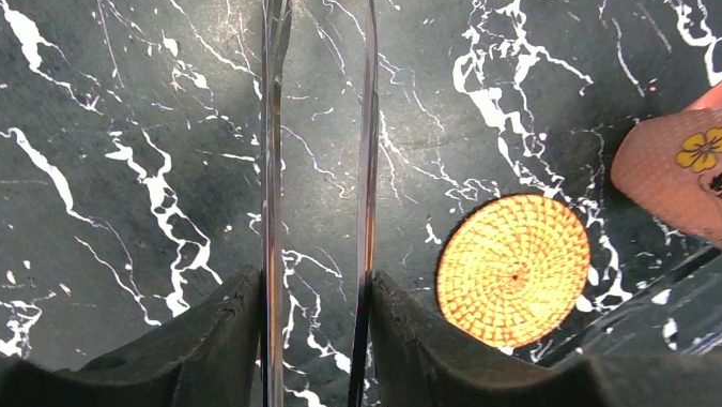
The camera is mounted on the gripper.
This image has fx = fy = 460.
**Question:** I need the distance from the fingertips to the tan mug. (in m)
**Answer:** 0.208

